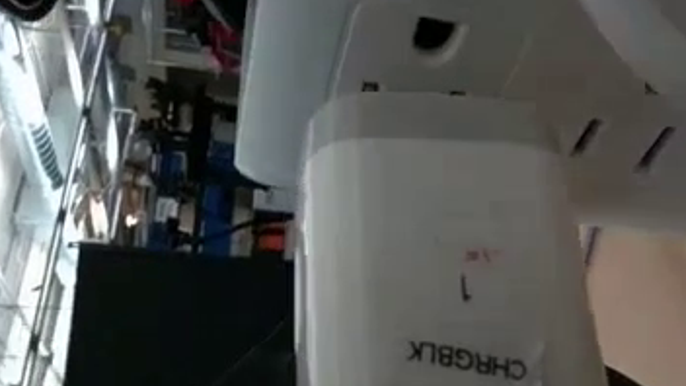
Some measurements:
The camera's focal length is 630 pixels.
Pick the farther one: the point at (435, 154) or the point at (67, 51).
The point at (67, 51)
Give me the range from the camera to the charger block near (437, 271). Measure in millimeters.
71 mm
Camera-wise, the point at (45, 36) or the point at (312, 365), which is closer?
The point at (312, 365)
Between the point at (322, 375) and the charger block near (437, 271), how far is it? Measure in millimeters.
17 mm
Checking: how far is the point at (349, 367) from my camera right now? Measure in millimeters.
65 mm
How far into the scene is the point at (322, 375), counting from the camera? Measure in millimeters.
65 mm
What distance separates the point at (521, 383) from the point at (435, 154)? Measure in millimeters.
29 mm
What's the depth to the point at (521, 383)? Measure in millimeters.
64 mm
